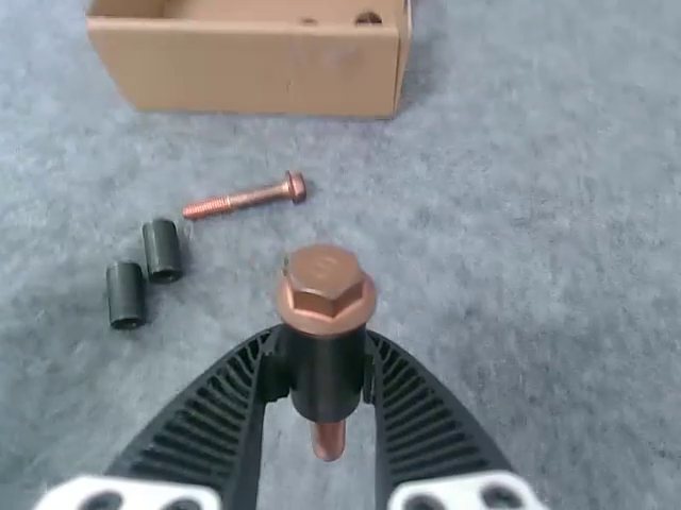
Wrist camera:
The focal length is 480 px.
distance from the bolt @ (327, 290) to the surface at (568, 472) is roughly 191 mm
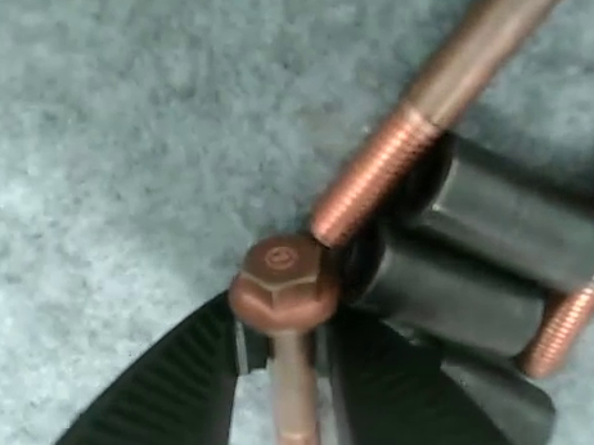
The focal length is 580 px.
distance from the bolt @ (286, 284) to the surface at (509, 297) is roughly 41 mm
